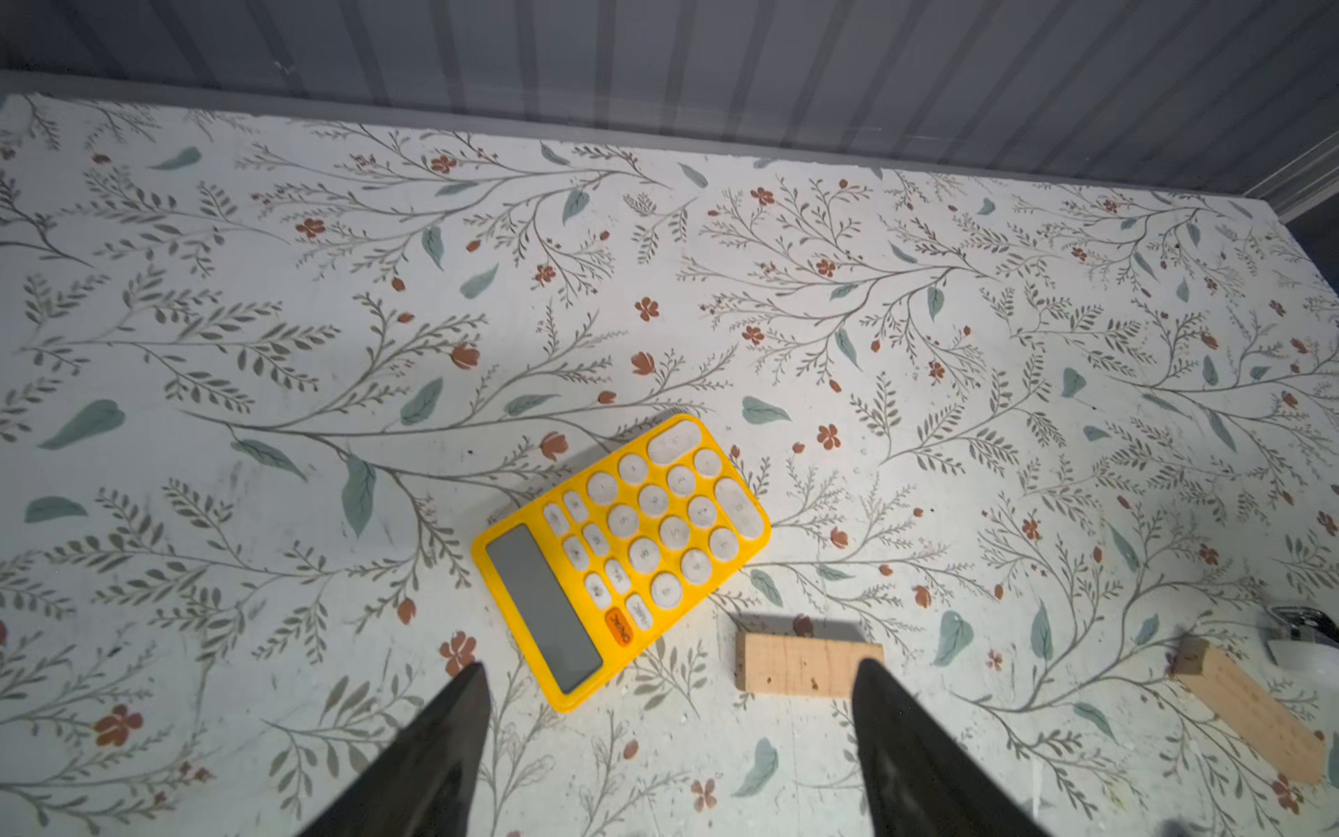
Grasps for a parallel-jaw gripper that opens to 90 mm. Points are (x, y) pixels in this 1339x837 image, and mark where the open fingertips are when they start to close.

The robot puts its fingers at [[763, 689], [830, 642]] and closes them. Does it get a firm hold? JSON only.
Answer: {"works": false, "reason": "too_narrow"}

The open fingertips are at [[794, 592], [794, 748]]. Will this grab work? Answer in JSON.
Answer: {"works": true}

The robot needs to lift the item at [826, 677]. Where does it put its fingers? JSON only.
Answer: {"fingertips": [[802, 617], [809, 721]]}

